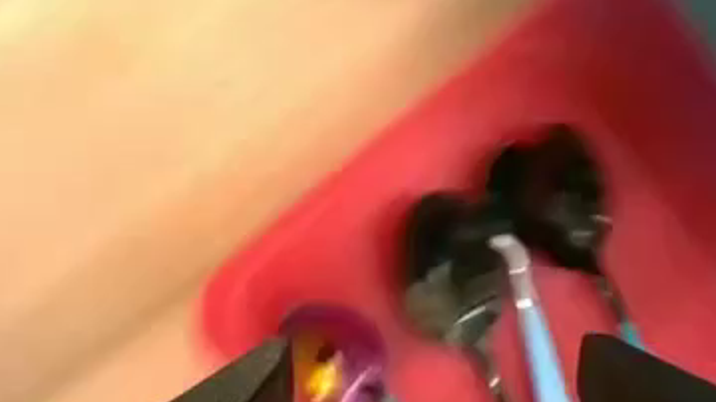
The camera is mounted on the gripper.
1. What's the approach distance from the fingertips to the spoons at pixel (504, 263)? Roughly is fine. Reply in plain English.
Only counting the approach direction, the spoons at pixel (504, 263) are forward of the fingertip plane by 129 mm.
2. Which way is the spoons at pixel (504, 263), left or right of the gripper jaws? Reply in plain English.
With respect to the fingers, the spoons at pixel (504, 263) are located on the right.
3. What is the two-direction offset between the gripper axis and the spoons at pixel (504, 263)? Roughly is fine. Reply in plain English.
To center the spoons at pixel (504, 263) on the tool axis, the gripper moves 36 mm to the right and 32 mm down.
